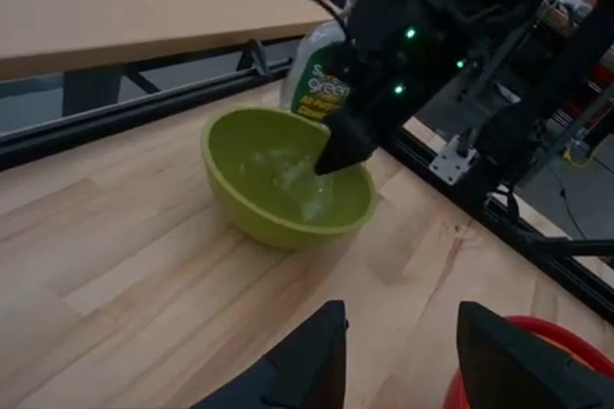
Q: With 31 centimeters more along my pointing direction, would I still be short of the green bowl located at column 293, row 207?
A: yep
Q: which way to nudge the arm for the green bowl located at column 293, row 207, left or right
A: left
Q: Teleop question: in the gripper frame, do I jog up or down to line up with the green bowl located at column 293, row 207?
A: down
